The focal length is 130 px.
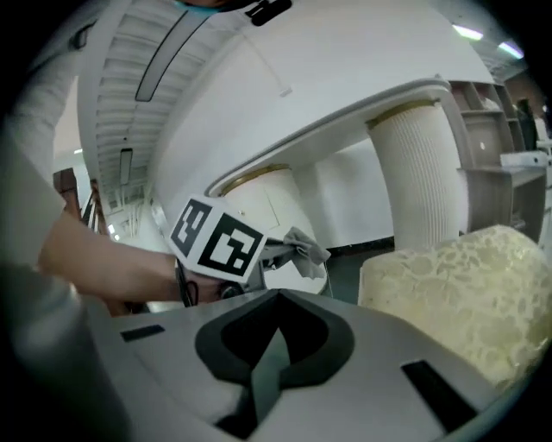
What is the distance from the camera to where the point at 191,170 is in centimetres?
134.1

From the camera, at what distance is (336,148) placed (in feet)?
1.907

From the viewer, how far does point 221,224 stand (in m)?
0.106

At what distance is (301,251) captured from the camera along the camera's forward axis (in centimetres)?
23.6

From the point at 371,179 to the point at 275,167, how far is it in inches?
23.76

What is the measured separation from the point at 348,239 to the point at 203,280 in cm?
95.3

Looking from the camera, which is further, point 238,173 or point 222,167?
point 222,167

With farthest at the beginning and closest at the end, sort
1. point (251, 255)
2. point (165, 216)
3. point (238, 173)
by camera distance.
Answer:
1. point (165, 216)
2. point (238, 173)
3. point (251, 255)

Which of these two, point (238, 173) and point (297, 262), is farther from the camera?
point (238, 173)

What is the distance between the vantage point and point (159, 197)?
2019 millimetres

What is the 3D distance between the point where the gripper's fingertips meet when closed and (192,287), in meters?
0.092

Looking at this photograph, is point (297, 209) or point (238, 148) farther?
point (238, 148)

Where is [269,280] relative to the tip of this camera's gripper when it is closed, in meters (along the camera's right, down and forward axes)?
(-0.038, 0.238, 0.529)

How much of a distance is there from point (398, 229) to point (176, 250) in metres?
0.639

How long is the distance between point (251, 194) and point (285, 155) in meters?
0.203

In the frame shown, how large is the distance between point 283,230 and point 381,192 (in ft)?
2.210

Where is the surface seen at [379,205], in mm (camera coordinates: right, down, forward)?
(650, -119, 705)

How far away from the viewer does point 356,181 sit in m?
0.724

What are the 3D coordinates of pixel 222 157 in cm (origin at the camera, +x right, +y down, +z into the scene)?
(-52.9, -62.1, 109.0)

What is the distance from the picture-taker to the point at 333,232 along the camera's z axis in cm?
90.6

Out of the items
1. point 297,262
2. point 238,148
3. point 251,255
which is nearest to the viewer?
point 251,255

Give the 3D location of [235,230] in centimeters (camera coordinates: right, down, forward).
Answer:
(-4.0, 0.7, 11.5)

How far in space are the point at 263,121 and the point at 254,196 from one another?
2.361ft

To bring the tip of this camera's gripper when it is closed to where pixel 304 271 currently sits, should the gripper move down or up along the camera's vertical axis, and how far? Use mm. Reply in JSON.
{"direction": "down", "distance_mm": 39}

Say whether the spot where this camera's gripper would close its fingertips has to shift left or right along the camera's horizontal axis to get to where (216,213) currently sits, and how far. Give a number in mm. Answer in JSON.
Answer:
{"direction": "left", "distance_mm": 45}

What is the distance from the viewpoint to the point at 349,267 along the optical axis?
79.0cm

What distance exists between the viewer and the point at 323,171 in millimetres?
790
